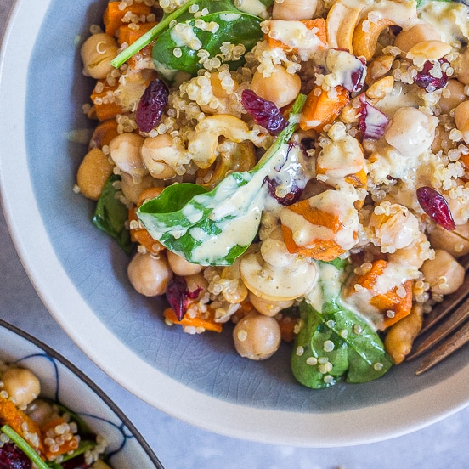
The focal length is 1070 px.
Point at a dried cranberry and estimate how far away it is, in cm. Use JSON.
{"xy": [152, 105], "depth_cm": 28.9}
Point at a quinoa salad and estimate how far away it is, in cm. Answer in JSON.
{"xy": [305, 118], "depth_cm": 28.7}
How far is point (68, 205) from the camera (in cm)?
30.2
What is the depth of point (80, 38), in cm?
30.5
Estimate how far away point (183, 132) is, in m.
0.290
